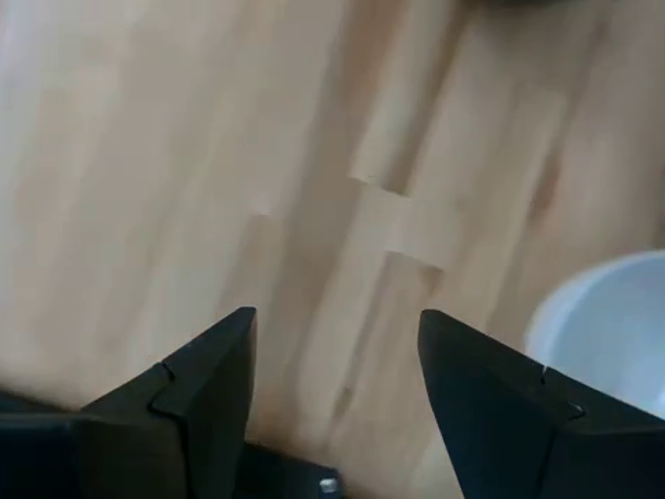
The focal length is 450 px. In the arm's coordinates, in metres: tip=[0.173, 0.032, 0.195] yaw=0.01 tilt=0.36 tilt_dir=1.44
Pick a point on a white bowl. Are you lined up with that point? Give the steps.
White bowl: pixel (639, 326)
Spot straight below the gripper: (304, 282)
Offset right in the image ≈ 0.234 m
Offset up in the image ≈ -0.031 m
Image right, in the arm's axes = (cos(yaw), sin(yaw)) = (cos(0.01), sin(0.01)) = (1.000, 0.010)
Image up, in the arm's axes = (-sin(yaw), cos(yaw)) = (-0.010, 1.000)
Move = offset right * image right + offset up * image up = 0.234 * (1.000, 0.010) + (-0.031) * (-0.010, 1.000) = (0.234, -0.029) m
Target = tip + move = (0.173, 0.032) + (0.234, -0.029) = (0.407, 0.003) m
Distance to move = sqrt(0.234^2 + (-0.029)^2) = 0.236 m
Lined up (within 0.02 m)? 0.236 >= 0.02, so no
